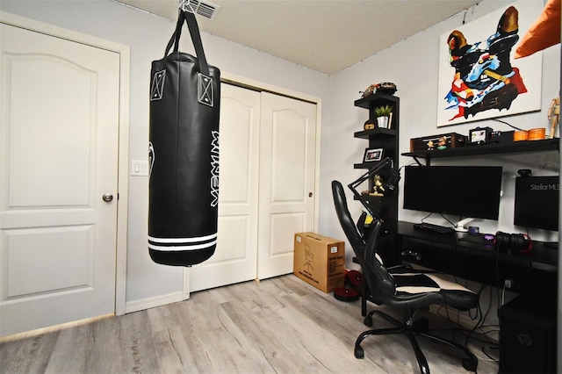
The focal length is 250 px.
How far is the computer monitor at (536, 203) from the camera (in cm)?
158.0
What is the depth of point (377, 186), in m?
2.453
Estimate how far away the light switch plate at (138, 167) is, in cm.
211.5
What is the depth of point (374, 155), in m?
2.555
